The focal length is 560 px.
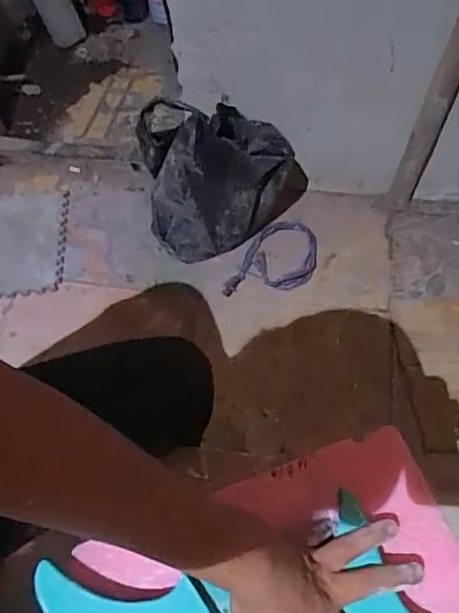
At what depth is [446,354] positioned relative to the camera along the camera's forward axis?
41.48 inches

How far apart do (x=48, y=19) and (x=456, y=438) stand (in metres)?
1.580

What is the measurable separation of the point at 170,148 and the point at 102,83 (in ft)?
2.325

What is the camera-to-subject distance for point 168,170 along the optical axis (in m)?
1.066

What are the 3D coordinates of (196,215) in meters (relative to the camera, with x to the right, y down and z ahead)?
(-0.067, -0.190, 1.145)

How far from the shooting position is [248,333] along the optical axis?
3.690 ft

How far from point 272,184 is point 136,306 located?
379 mm

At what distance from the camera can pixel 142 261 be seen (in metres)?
1.242

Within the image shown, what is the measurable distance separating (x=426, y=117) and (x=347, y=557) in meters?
0.892

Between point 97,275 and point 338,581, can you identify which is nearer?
point 338,581

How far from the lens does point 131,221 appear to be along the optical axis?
51.02 inches

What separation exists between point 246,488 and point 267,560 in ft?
0.516

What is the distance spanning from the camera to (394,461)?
55.7cm

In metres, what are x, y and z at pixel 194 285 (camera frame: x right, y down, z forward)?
(-0.071, -0.047, 1.184)

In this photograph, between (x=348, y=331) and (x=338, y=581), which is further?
(x=348, y=331)

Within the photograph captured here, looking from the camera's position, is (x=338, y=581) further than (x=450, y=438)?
No

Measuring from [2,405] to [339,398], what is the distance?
79.6 centimetres

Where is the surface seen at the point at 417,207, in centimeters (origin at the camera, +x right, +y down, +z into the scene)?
(43.4, -22.9, 124.1)

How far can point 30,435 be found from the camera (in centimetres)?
33.0

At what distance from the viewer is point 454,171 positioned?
1.246 m

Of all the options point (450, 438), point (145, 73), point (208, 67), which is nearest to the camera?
point (450, 438)

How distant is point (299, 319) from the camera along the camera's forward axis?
1132mm

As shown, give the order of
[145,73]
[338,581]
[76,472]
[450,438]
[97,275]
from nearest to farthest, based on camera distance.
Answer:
[76,472]
[338,581]
[450,438]
[97,275]
[145,73]
